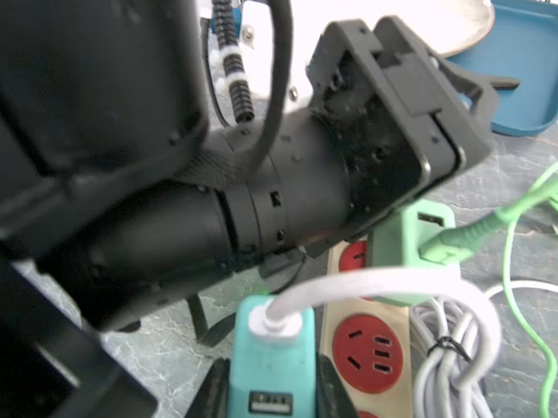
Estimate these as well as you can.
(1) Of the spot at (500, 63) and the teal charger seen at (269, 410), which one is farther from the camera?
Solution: the spot at (500, 63)
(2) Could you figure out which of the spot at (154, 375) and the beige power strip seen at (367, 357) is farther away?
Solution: the spot at (154, 375)
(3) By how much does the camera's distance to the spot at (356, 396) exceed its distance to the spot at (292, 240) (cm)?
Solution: 3.0 cm
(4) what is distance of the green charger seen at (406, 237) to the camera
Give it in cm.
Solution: 12.2 cm
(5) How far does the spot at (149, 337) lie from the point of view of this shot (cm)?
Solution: 18.2 cm
